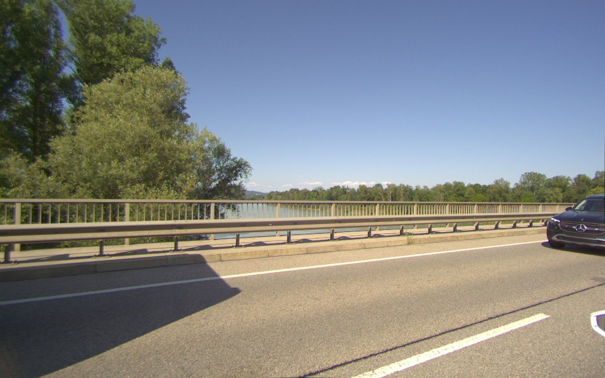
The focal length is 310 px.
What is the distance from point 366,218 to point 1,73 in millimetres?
7645

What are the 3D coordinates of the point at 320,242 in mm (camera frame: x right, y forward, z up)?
(402, 7682, -1216)

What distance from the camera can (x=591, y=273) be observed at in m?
6.03

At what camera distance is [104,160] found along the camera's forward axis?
29.5 feet

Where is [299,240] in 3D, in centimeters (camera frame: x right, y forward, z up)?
(-14, 778, -119)

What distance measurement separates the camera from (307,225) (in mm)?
7778

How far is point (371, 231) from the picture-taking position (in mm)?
9658

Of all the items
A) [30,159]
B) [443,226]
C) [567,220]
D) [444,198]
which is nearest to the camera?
[30,159]

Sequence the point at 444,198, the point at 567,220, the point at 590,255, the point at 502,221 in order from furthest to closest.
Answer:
the point at 502,221
the point at 444,198
the point at 567,220
the point at 590,255

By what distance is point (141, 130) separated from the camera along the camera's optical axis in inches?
350

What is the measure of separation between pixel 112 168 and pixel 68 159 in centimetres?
110

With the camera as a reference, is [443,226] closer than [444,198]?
Yes

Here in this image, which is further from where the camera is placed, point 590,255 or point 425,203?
point 425,203

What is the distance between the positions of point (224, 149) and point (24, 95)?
32.2ft

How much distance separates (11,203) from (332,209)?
7807 mm

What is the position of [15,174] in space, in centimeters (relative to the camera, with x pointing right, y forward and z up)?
(-307, 329, 17)

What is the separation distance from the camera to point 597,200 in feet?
33.2

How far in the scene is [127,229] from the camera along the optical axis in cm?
580

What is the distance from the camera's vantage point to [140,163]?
28.2ft

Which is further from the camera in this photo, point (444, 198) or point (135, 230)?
point (444, 198)

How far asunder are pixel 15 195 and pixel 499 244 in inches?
415

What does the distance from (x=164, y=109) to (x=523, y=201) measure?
17347mm

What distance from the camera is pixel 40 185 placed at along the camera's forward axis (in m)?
3.83
